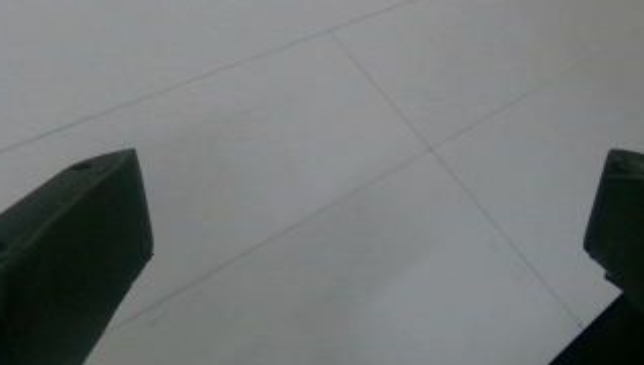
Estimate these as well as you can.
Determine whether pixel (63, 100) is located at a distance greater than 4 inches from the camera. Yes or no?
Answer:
yes
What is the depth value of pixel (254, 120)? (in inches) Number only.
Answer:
8.5
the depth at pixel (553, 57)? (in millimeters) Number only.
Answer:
272
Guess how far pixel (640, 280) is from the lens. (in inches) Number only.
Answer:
2.9
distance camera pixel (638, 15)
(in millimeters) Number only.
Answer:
307
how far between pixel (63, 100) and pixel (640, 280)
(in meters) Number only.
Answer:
0.225
